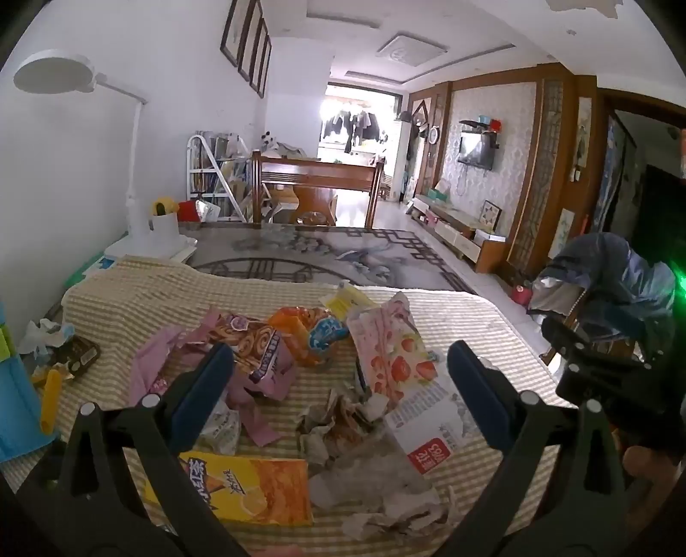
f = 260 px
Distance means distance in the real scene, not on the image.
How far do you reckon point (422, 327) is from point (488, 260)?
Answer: ~254.3 centimetres
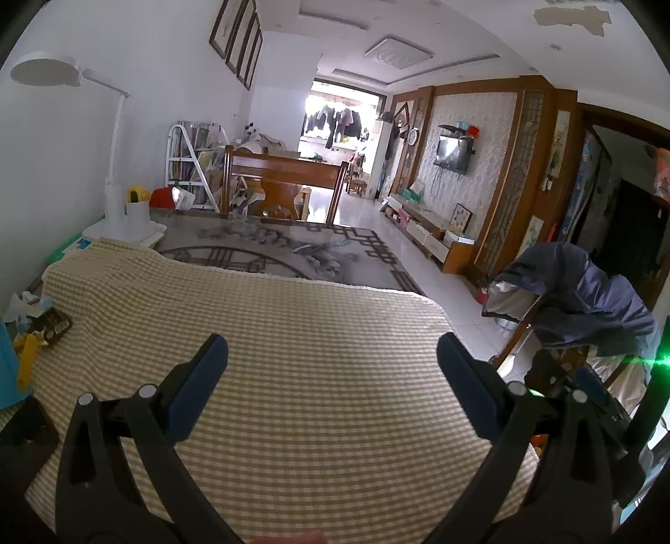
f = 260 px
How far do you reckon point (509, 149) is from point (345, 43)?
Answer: ~245.8 centimetres
